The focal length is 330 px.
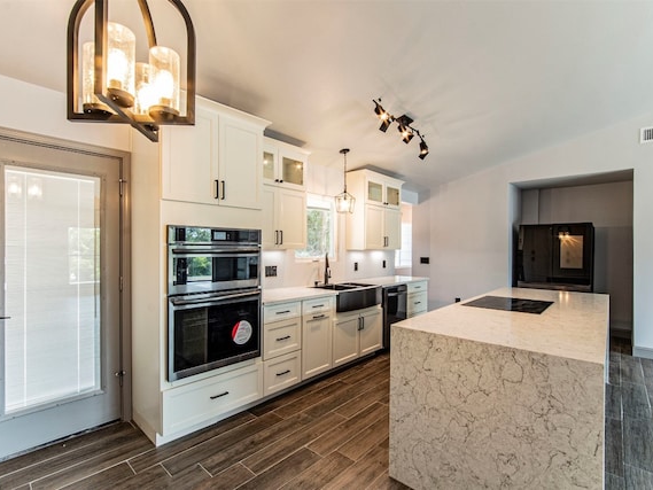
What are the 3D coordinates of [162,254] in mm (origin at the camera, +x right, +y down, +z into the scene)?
(-1093, 61, 2190)

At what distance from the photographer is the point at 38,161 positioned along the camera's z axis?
2.19 metres

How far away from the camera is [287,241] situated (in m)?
3.44

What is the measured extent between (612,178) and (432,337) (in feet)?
16.7

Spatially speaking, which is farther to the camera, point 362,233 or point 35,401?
point 362,233

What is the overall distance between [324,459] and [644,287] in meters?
4.71

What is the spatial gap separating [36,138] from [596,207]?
23.5 ft

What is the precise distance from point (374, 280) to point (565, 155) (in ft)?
10.9

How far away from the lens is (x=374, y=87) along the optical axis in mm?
2803

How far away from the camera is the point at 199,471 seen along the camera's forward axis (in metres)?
2.00

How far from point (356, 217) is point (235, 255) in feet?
7.56

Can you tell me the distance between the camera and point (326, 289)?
3.76 m

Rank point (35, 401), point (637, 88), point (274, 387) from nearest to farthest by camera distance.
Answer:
point (35, 401)
point (274, 387)
point (637, 88)

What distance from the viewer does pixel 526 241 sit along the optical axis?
5.28 meters

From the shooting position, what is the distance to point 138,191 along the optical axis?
2.47 m

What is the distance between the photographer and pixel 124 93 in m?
1.07

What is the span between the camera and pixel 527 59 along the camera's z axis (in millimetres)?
2719

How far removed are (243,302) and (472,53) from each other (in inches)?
102

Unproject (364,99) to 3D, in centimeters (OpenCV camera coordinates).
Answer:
(34, -130, 296)

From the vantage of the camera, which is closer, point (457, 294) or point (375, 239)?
point (375, 239)

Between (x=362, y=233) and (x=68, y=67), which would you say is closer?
(x=68, y=67)

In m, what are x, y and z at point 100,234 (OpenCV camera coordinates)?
(-1.69, -0.08, 2.45)

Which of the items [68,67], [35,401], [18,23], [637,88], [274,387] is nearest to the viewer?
[68,67]
